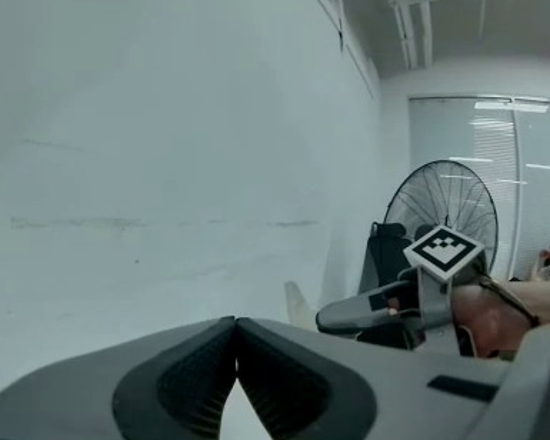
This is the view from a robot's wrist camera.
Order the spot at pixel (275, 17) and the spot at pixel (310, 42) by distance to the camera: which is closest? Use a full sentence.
Checking the spot at pixel (275, 17) against the spot at pixel (310, 42), the one with less depth is the spot at pixel (275, 17).

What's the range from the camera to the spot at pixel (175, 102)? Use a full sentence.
The image puts the spot at pixel (175, 102) at a depth of 0.323m.

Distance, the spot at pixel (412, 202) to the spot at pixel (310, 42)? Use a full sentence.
The spot at pixel (412, 202) and the spot at pixel (310, 42) sit about 0.825m from each other.

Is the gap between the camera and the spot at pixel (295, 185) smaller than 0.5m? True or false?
false

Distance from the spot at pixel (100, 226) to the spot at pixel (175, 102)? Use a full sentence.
A string stretched from the spot at pixel (175, 102) to the spot at pixel (100, 226) would measure 0.248m.

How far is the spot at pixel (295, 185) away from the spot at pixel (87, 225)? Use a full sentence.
The actual distance between the spot at pixel (295, 185) and the spot at pixel (87, 225) is close to 0.568m.

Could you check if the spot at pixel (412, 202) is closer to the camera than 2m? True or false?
true

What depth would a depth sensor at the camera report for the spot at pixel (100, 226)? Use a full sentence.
From the lens, the spot at pixel (100, 226) is about 0.252m away.

